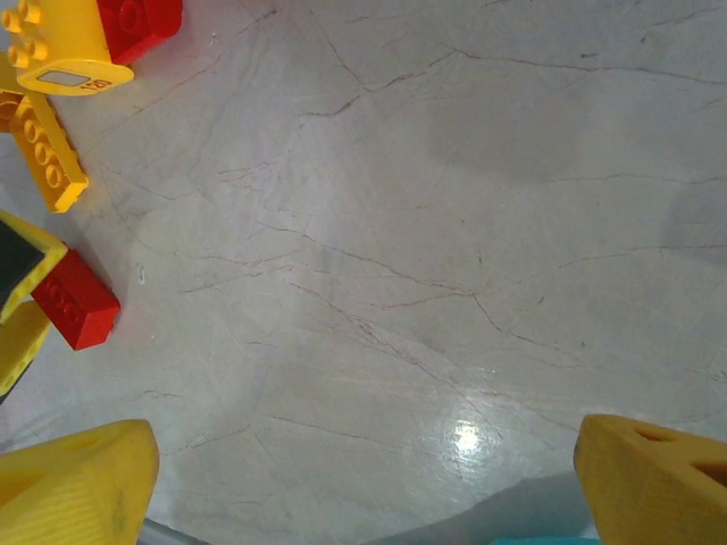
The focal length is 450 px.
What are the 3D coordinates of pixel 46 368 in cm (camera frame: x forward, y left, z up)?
(32.8, 23.2, -7.0)

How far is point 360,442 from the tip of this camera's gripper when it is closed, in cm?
11.6

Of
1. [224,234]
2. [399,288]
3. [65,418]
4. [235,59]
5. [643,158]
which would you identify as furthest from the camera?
[65,418]

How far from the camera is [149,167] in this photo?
9.41 inches

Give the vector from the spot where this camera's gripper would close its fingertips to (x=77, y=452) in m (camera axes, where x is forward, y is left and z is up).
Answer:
(-0.018, 0.049, 0.005)

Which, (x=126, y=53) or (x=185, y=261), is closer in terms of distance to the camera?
(x=126, y=53)

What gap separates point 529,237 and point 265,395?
14.8 centimetres

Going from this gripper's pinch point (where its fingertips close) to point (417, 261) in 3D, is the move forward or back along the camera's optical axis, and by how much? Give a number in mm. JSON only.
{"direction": "forward", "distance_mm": 81}

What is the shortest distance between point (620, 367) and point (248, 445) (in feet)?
0.60

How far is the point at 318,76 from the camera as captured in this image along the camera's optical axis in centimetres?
18.1

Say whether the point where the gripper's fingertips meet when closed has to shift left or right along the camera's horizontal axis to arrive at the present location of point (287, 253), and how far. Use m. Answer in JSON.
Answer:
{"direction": "left", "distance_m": 0.033}

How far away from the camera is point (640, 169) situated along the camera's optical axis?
13.4cm

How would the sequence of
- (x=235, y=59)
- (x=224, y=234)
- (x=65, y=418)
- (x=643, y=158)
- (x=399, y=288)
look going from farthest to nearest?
(x=65, y=418), (x=224, y=234), (x=235, y=59), (x=399, y=288), (x=643, y=158)

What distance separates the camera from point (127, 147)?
24.4cm

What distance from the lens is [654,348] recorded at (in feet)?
0.46

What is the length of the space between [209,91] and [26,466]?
0.18m

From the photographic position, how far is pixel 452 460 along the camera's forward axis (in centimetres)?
18.0

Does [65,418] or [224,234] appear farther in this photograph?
[65,418]

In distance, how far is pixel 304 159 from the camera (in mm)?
191

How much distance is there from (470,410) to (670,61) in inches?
5.17

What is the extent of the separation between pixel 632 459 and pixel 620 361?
80 mm

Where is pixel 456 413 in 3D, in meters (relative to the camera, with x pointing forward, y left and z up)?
(0.176, -0.039, -0.055)

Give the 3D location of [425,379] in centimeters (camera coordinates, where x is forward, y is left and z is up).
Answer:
(18.0, -2.7, -4.3)

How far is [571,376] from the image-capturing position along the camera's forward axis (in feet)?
0.50

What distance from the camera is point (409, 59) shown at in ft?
0.53

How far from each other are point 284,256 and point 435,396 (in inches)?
3.56

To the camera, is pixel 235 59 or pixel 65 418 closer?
pixel 235 59
